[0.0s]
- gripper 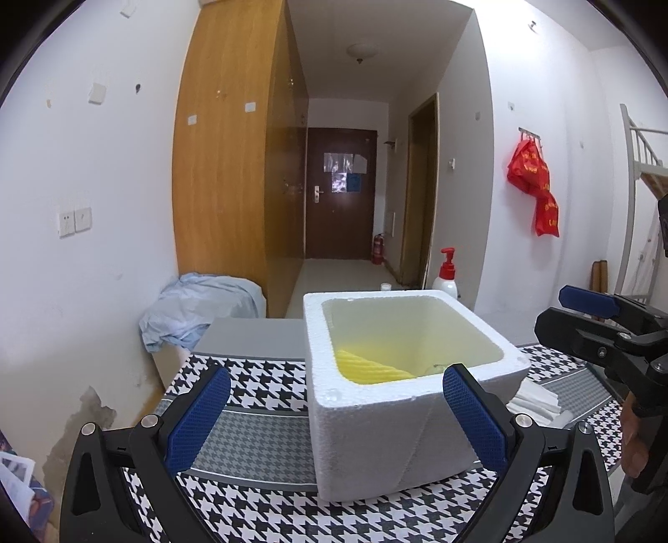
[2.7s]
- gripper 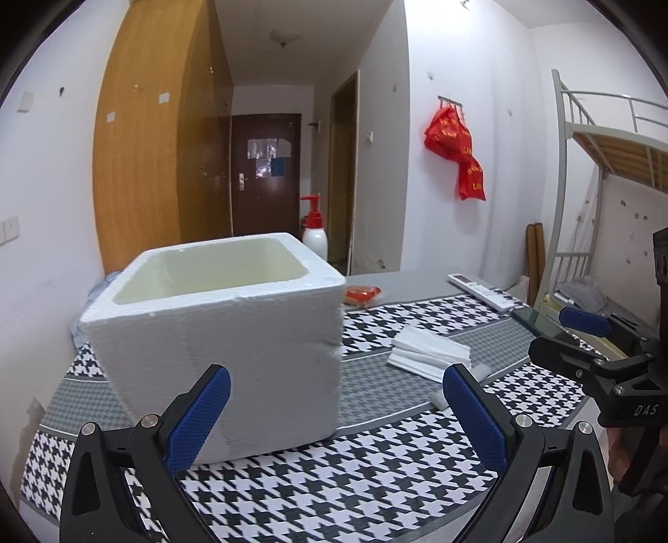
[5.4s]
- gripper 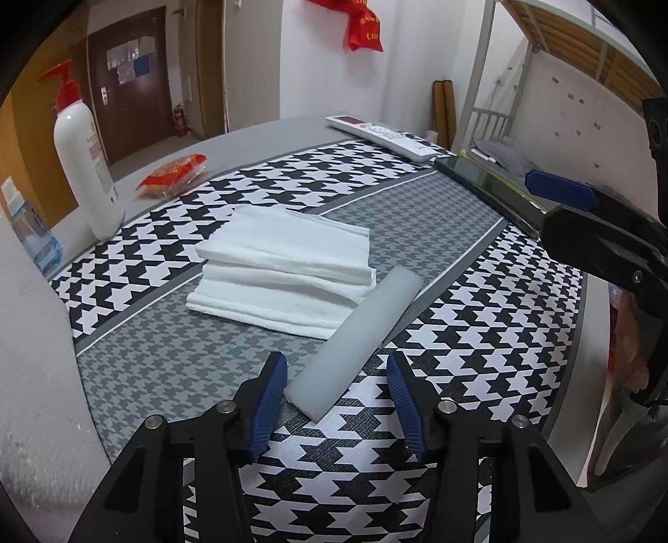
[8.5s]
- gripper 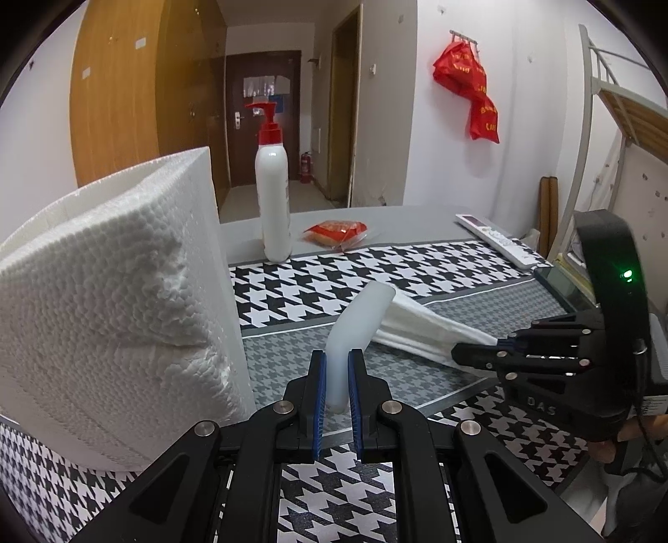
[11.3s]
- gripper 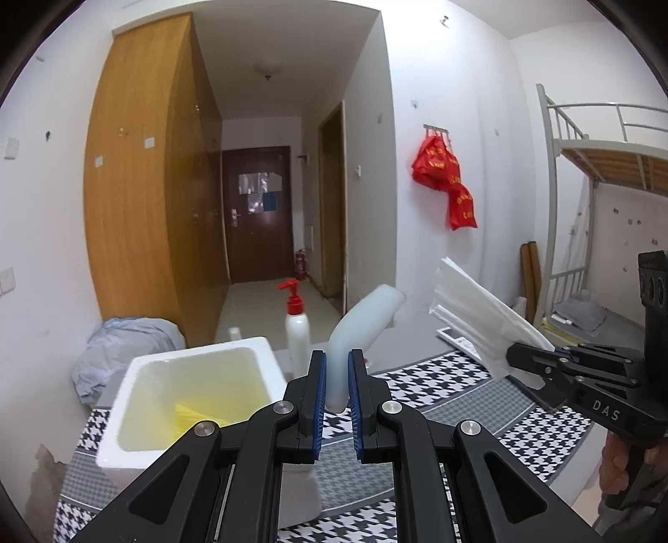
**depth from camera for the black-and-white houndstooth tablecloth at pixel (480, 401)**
About 37 cm from the camera.

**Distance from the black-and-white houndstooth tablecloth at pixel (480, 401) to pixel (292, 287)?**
Around 38 cm.

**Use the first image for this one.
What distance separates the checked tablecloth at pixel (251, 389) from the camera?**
36 cm or so.

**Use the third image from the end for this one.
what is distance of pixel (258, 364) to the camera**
13 cm, roughly.

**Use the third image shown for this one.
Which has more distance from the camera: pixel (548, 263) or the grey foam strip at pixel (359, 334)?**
Pixel (548, 263) is the farther one.

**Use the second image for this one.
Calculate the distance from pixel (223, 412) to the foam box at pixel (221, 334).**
Approximately 7 cm.

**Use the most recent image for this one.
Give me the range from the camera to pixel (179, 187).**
Estimated at 131 cm.

